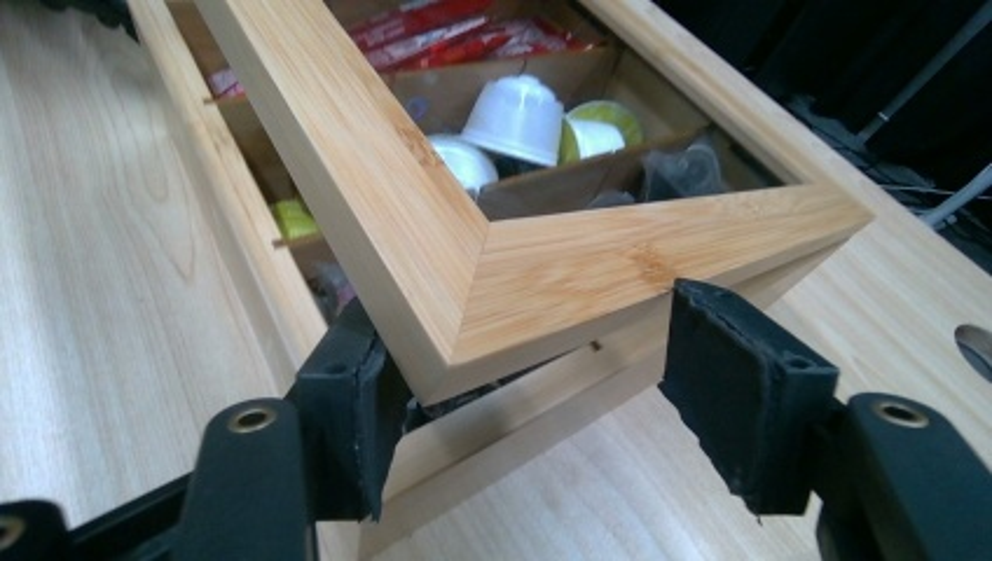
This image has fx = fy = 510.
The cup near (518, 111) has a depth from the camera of 22 centimetres.
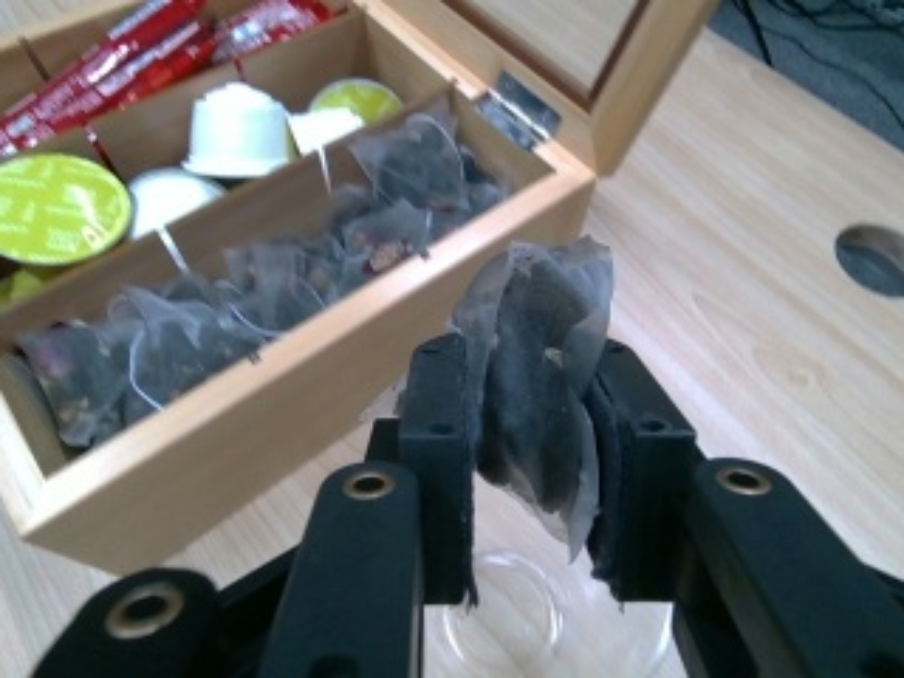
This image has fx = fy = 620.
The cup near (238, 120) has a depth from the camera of 26 centimetres.
